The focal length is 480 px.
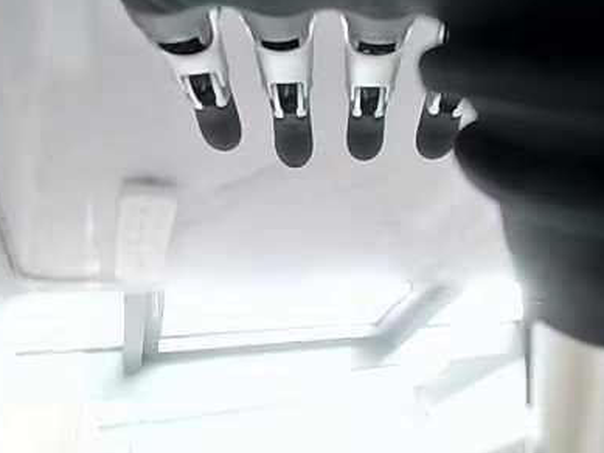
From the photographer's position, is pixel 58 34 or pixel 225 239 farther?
pixel 225 239

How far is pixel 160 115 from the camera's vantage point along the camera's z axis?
1.974 ft

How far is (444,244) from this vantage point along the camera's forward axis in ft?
3.22

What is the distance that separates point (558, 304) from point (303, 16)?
0.08m

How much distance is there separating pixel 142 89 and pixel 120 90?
22mm

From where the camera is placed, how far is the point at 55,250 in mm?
709

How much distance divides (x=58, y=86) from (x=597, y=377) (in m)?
0.59

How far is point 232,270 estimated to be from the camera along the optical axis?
0.85m

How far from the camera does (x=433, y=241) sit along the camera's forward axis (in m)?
0.96

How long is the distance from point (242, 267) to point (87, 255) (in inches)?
9.32

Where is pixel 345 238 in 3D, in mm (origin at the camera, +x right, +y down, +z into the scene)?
(79, 21, 868)

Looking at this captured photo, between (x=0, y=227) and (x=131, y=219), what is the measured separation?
150 millimetres

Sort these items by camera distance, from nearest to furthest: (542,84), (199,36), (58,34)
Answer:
(542,84) < (199,36) < (58,34)

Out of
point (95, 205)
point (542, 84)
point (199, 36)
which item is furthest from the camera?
point (95, 205)

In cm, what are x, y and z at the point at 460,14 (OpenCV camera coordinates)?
(2.0, -2.7, 6.0)

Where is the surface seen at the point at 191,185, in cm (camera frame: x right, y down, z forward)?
(-15.0, -5.6, 68.8)

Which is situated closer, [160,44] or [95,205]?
[160,44]

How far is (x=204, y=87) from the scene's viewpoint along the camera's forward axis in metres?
0.16

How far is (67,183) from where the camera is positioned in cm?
63.9

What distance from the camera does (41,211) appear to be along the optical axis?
657 mm

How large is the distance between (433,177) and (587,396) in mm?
784

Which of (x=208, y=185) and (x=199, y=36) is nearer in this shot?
(x=199, y=36)

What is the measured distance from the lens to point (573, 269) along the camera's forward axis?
5.6cm
